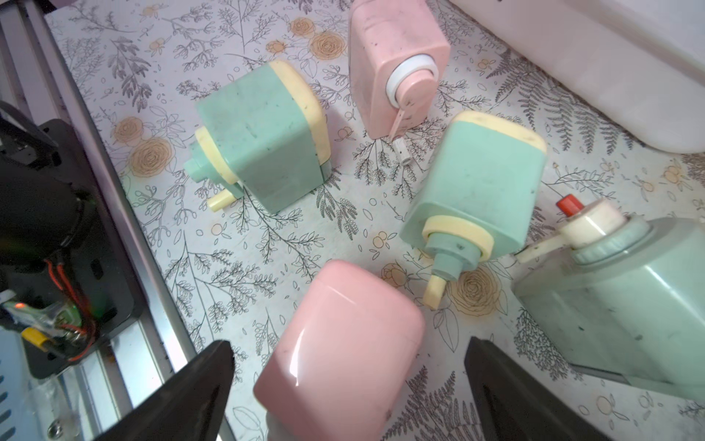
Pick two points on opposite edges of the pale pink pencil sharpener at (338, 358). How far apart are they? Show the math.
True size ≈ 5.1 cm
Opposite edges: (285, 329), (399, 392)
Size in pixels = √((399 - 285)² + (392 - 329)²) = 130 px
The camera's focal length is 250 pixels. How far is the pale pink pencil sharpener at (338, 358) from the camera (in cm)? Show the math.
Depth = focal length · true size / size in pixels = 250 · 5.1 / 130 = 9.8 cm
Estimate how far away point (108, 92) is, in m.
0.250
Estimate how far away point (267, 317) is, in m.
0.178
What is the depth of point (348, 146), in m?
0.225
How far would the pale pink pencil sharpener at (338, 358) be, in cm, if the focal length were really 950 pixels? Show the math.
Depth = focal length · true size / size in pixels = 950 · 5.1 / 130 = 37.3 cm
